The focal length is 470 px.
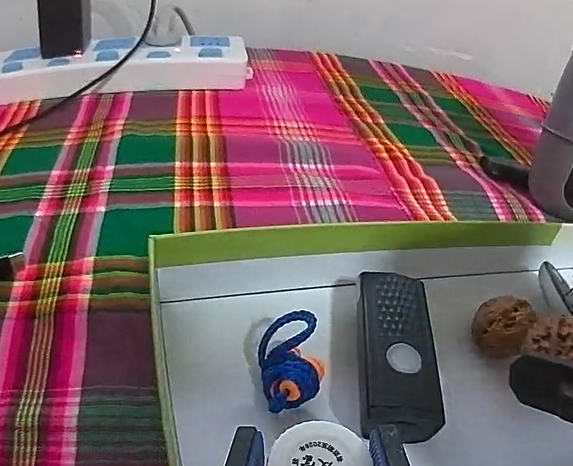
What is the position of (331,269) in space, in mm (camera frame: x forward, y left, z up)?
(197, -19, -15)

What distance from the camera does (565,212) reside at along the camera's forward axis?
0.917 ft

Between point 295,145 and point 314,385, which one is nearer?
point 314,385

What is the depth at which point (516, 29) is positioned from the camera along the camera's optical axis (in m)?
0.542

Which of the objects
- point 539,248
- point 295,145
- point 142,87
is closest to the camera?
point 539,248

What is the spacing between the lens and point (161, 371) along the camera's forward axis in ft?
0.396

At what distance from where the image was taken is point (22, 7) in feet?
1.408

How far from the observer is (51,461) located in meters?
0.127

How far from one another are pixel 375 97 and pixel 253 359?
0.300m

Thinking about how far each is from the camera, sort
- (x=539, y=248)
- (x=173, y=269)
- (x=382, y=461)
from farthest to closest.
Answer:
1. (x=539, y=248)
2. (x=173, y=269)
3. (x=382, y=461)

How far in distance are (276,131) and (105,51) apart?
0.548ft

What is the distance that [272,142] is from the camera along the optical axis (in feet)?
0.987

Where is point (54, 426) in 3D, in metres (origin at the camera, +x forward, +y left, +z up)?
(0.136, 0.081, -0.062)

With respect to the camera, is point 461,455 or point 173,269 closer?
point 461,455

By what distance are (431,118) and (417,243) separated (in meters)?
0.226

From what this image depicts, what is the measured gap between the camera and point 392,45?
1.788 ft

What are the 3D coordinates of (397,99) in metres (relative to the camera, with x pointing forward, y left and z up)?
(0.406, -0.098, 0.124)

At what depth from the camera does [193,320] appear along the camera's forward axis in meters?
0.180

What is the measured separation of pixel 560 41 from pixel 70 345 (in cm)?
69.6

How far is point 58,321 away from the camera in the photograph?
172 mm

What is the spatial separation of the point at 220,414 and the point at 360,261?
0.290 feet

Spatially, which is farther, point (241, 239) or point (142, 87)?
point (142, 87)

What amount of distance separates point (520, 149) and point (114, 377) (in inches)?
14.77
